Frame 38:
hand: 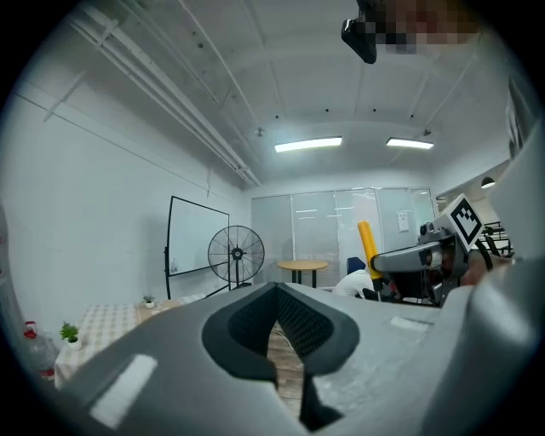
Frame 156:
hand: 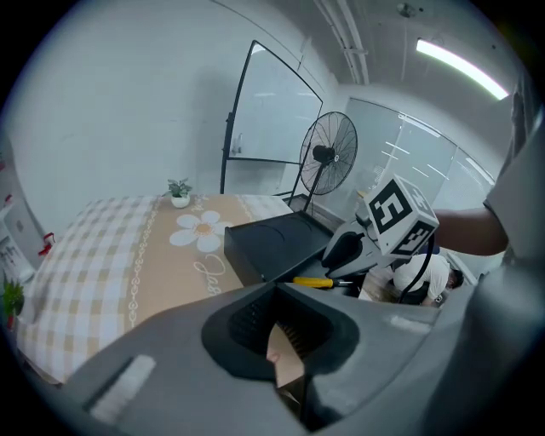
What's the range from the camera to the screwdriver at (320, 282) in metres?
0.25
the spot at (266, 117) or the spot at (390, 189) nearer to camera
spot at (390, 189)
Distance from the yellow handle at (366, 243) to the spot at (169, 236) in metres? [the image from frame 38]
1.59
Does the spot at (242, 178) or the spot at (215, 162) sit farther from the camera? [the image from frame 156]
spot at (242, 178)
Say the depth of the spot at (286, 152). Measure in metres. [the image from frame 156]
1.29
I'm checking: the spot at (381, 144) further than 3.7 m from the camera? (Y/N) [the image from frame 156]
N
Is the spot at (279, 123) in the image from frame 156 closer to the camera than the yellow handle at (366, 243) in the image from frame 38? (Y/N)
N
